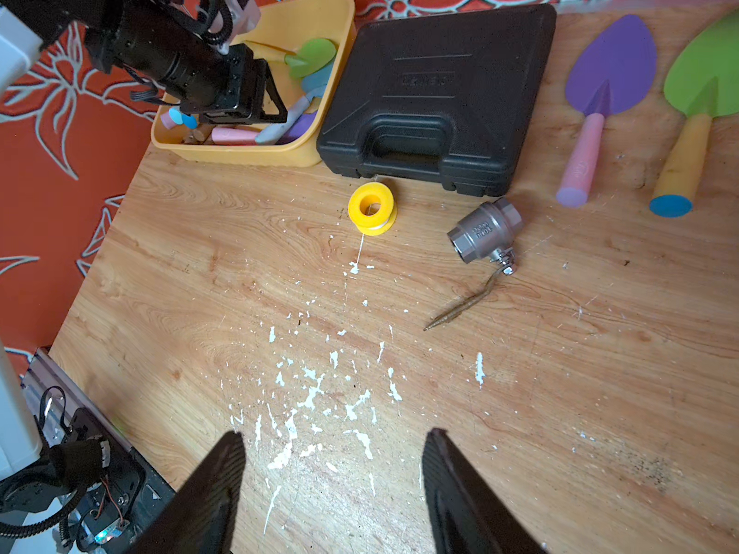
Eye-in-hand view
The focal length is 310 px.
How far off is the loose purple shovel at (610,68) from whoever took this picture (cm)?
about 36.2 centimetres
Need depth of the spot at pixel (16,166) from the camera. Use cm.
about 47.8 centimetres
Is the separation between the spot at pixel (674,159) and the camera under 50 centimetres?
yes
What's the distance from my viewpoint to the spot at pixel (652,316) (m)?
about 0.303 metres
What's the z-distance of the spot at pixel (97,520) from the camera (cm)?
about 40.6 centimetres
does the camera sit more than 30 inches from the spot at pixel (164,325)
no
